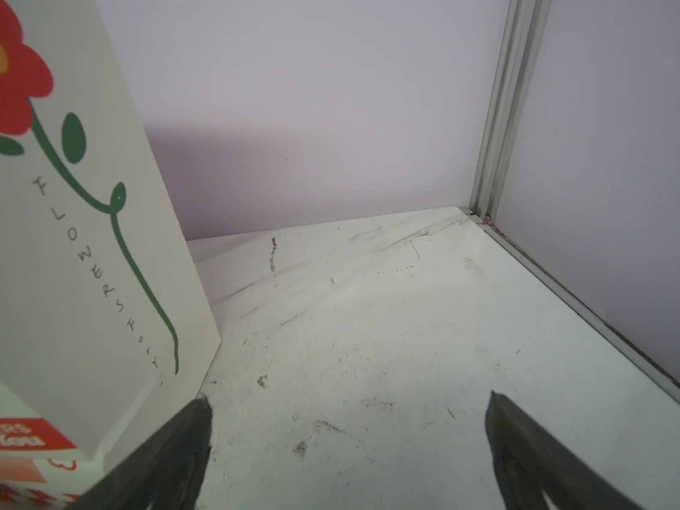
the spot at x=559, y=345 observed depth - 23.5 cm
further back: the spot at x=642, y=371 or the spot at x=161, y=453 - the spot at x=642, y=371
depth reading for the spot at x=220, y=104 - 33.6 cm
